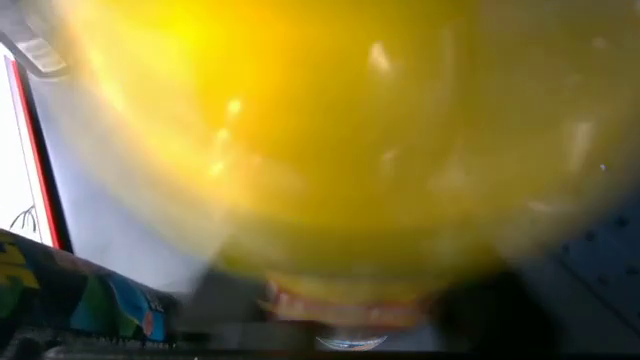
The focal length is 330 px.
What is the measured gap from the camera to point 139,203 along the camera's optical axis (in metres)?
0.27

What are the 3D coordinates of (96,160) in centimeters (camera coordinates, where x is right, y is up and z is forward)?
(-19.2, 1.9, 29.2)

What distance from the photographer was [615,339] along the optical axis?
0.640ft

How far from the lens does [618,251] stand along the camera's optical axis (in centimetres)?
18.1

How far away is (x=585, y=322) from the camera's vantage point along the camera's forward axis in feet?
0.66

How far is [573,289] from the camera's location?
0.21 meters

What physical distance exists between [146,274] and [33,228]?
116 millimetres

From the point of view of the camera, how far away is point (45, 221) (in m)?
0.27

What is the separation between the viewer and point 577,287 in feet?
0.69

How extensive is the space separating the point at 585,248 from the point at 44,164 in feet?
1.38

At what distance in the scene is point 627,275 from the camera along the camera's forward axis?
0.602ft

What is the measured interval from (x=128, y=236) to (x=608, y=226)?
0.31 m

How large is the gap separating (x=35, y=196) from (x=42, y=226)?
35 millimetres

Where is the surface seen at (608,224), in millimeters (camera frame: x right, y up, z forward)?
(162, -23, 180)

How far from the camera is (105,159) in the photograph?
0.29m

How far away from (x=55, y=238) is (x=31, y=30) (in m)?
0.20

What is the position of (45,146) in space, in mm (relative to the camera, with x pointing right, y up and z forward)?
(-248, 33, 306)
